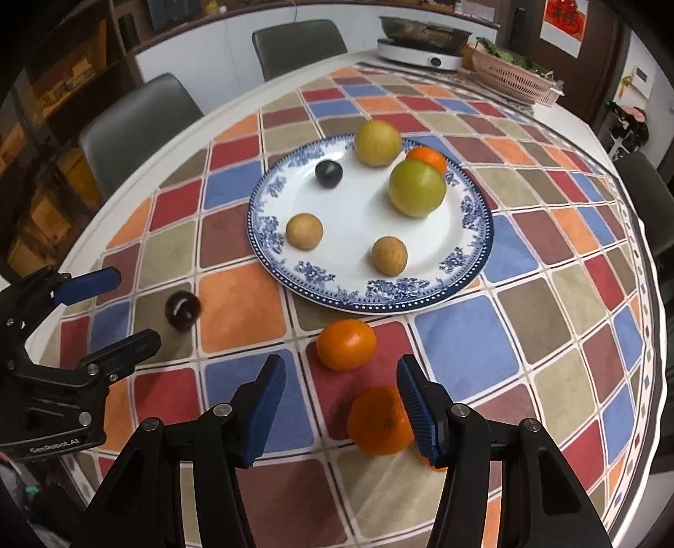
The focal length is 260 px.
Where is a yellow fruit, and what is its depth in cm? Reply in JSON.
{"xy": [389, 252], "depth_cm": 17.1}
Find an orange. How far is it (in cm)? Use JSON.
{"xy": [378, 425], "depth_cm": 11.6}
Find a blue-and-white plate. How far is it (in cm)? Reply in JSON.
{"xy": [447, 246], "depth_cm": 19.3}
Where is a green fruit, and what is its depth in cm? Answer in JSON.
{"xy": [417, 189], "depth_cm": 18.1}
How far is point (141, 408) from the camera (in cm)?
14.4
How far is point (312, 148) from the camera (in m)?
0.251
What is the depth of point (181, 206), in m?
0.239
